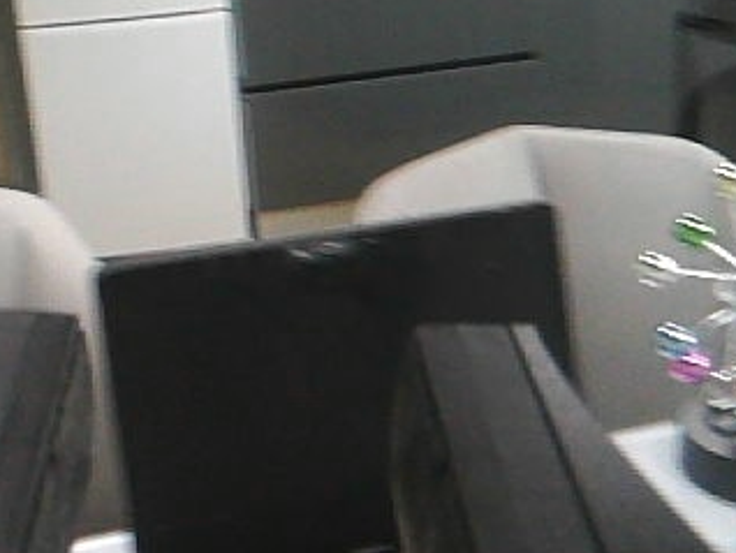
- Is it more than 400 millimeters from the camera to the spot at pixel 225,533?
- Yes
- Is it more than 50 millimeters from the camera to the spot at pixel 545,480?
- Yes
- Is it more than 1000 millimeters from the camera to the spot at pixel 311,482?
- No
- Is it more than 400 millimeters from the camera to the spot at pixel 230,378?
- Yes
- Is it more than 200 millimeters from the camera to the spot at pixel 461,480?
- No
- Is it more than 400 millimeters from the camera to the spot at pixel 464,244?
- Yes
